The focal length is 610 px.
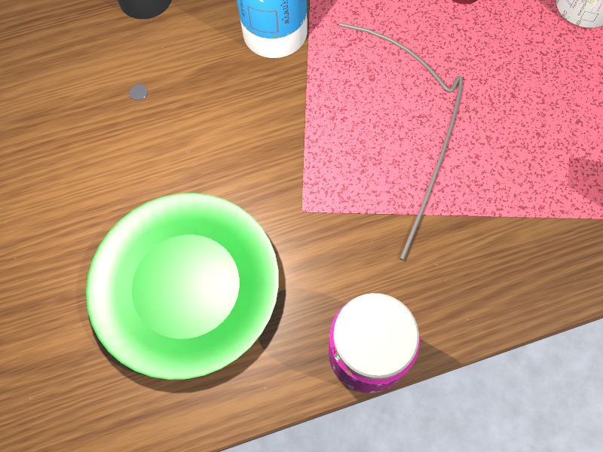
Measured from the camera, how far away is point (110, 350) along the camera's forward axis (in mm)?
654

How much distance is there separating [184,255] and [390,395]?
76.5 centimetres

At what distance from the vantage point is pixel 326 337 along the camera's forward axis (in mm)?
675

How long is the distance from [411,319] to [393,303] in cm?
2.2

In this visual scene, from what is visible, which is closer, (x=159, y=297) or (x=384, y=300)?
(x=384, y=300)

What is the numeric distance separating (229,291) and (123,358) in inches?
5.33

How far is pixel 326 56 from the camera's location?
80.9 cm

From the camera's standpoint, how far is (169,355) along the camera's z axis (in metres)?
0.66

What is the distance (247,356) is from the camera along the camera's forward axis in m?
0.67

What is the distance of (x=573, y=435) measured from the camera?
4.186 ft

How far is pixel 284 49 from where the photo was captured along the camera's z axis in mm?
799

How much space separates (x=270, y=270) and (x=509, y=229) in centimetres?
28.6

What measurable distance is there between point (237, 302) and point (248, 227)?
0.286ft

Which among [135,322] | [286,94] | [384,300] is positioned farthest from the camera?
[286,94]

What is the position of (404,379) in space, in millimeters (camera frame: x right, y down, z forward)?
(111, 166, 656)

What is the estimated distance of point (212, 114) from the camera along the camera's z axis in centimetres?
78.3

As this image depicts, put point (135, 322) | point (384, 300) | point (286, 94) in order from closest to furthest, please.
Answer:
point (384, 300) → point (135, 322) → point (286, 94)

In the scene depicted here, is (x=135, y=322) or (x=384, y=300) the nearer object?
(x=384, y=300)

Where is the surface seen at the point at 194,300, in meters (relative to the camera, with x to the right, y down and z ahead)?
(-0.122, 0.085, 0.690)

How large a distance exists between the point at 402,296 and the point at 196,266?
0.24m

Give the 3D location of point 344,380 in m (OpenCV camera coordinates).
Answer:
(0.045, 0.160, 0.625)

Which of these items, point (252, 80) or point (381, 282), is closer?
point (381, 282)

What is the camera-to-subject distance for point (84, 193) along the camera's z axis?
29.39 inches
